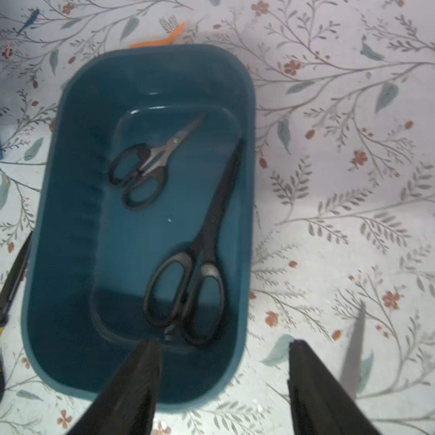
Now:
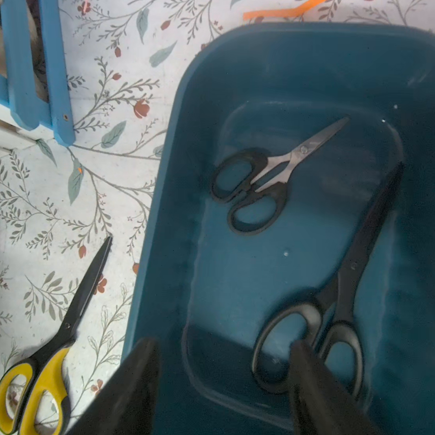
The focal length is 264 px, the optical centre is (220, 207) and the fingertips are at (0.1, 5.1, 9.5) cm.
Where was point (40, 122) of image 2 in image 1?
out of view
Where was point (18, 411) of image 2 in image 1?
out of view
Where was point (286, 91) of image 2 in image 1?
[160, 98]
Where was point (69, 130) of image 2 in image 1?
out of view
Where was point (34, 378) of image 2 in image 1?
out of view
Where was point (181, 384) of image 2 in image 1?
[91, 336]
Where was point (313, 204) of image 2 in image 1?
[187, 179]
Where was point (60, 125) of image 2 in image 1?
out of view
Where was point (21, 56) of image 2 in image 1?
out of view
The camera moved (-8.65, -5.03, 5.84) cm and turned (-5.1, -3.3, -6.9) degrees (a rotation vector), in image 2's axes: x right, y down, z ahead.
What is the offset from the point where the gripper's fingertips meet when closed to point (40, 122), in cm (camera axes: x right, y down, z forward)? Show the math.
In image 1: out of view, so can't triangulate
Depth ≈ 23.3 cm
Right of the camera ≈ -15.9 cm
Down from the camera ≈ -7.0 cm
From the fingertips = (right, down, depth) - fingertips = (-15.9, -7.0, 23.3) - (0.1, 5.1, 9.5) = (-16.0, -12.1, 13.8) cm
Between the fingers? no
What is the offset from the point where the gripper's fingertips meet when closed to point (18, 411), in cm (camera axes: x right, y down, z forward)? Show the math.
In image 1: out of view, so can't triangulate
Depth ≈ 22.5 cm
Right of the camera ≈ -17.3 cm
Down from the camera ≈ 16.3 cm
From the fingertips = (right, down, depth) - fingertips = (-17.3, 16.3, 22.5) - (0.1, 5.1, 9.5) = (-17.4, 11.2, 13.0) cm
Between the fingers? no
